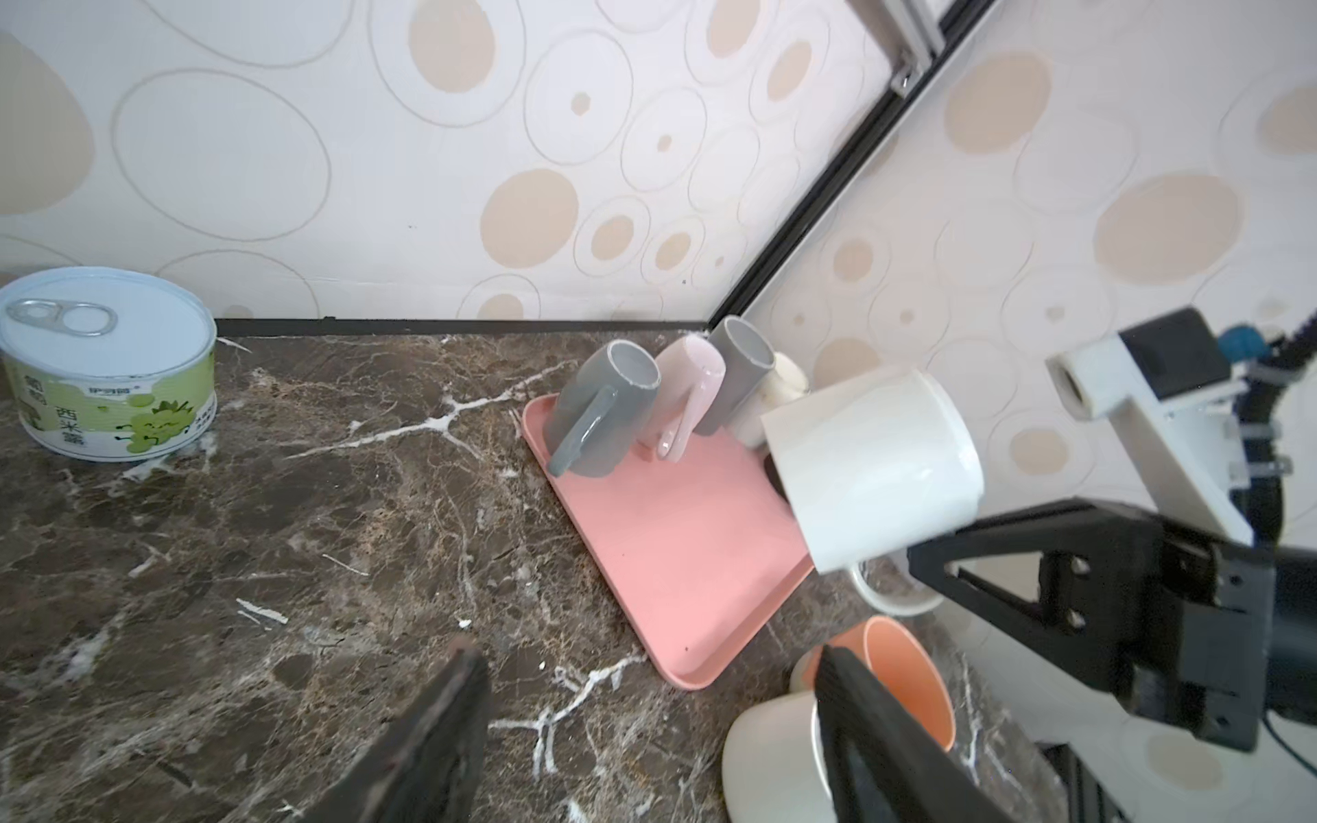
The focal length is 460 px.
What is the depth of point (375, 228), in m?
0.378
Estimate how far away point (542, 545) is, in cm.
35.7
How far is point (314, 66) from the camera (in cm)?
28.4
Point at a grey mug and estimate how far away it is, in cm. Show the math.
Location: (606, 413)
Edges: (560, 476), (640, 347)
Size in pixels = sqrt((640 - 560)**2 + (476 - 347)**2) = 152 px
Actual size ~ 12.1 cm
Depth = focal length * actual size / size in pixels = 460 * 12.1 / 152 = 36.6 cm
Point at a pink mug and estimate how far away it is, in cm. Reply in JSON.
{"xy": [688, 398], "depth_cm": 44.7}
